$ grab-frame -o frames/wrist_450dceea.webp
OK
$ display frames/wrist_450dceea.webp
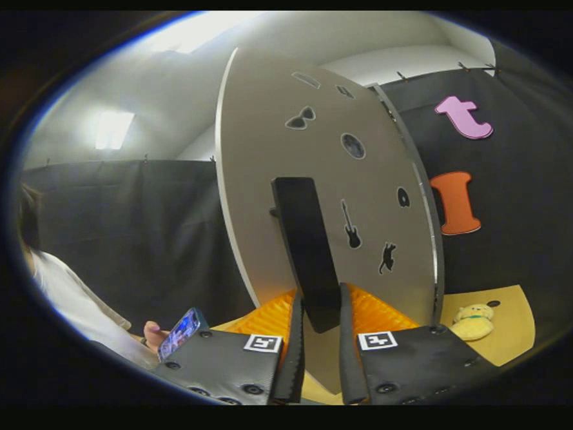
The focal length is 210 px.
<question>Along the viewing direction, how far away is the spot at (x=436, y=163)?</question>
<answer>Maybe 0.605 m.</answer>
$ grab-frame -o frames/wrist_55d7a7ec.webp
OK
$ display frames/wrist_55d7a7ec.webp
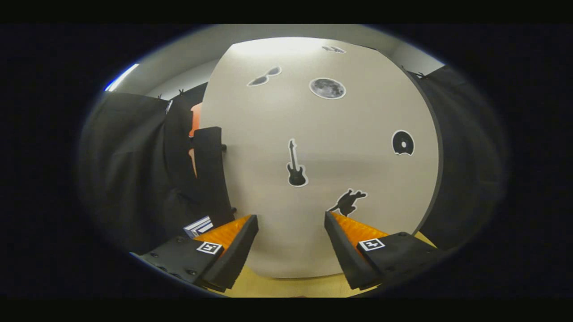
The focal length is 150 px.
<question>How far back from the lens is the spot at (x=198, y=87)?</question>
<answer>I'd estimate 0.800 m.</answer>
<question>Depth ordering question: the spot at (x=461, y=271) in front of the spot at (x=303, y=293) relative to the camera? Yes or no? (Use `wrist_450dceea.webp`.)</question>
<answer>No</answer>
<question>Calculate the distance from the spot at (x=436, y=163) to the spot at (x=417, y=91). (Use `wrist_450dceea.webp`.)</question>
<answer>Just about 0.375 m.</answer>
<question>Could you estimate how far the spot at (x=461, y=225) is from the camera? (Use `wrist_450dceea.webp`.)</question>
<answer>0.549 m or so.</answer>
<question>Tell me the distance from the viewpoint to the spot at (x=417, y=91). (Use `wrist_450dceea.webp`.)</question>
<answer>About 0.600 m from the camera.</answer>
